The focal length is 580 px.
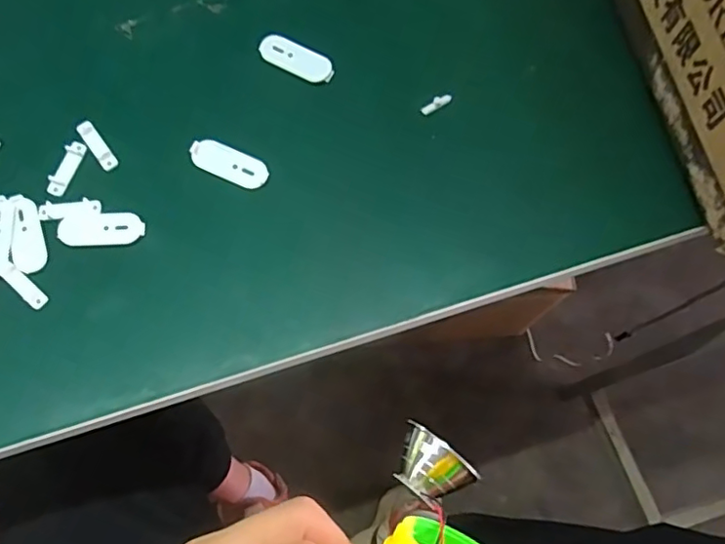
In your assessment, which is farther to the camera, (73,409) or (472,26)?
(472,26)

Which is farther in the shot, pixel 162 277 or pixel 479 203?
pixel 479 203

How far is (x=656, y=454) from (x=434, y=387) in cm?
41.5

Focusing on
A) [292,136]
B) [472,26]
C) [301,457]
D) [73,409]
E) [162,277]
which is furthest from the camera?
[301,457]

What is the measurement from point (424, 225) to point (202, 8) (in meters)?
0.213

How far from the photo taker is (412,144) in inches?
14.72

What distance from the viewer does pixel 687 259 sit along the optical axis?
3.751ft

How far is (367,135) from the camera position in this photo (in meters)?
0.373

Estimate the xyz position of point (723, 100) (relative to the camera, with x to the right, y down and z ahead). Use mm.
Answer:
(187, -88, 337)

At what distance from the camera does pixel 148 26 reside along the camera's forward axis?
393 mm

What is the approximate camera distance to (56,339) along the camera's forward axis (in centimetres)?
31.3

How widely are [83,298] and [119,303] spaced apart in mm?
21

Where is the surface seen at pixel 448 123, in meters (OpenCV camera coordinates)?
(0.052, -0.092, 0.382)

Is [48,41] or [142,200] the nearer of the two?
[142,200]

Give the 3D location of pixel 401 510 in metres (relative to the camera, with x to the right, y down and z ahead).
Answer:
(0.056, 0.355, 0.838)

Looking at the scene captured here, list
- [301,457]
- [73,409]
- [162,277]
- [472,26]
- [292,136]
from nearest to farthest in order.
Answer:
[73,409], [162,277], [292,136], [472,26], [301,457]

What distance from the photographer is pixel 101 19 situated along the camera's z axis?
15.37 inches

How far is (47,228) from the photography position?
33.1cm

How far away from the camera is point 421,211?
36.3 centimetres

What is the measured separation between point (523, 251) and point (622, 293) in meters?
0.911

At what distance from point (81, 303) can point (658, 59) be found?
37.1 cm

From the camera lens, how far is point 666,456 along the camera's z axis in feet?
3.579

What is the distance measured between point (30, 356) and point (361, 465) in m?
0.844
